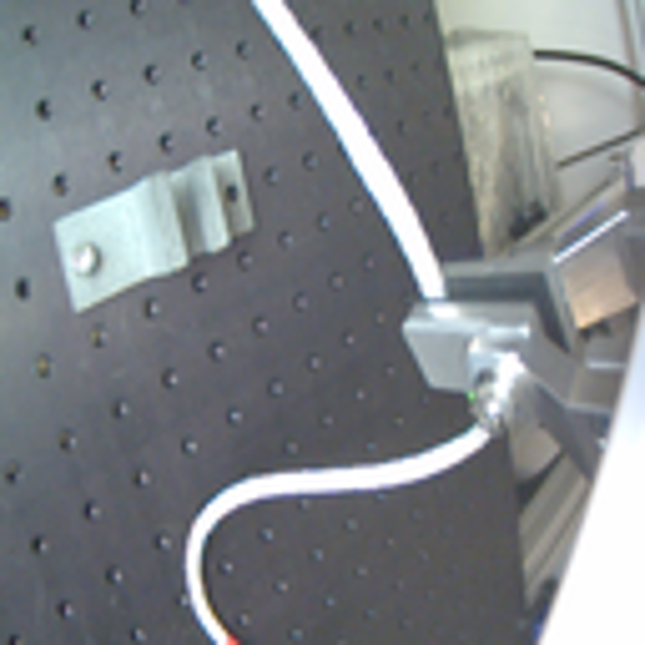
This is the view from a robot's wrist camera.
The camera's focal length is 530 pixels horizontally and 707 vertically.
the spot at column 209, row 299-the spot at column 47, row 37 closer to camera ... The spot at column 47, row 37.
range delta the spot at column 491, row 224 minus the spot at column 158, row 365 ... 15.0in.
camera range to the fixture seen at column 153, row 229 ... 7.9in.
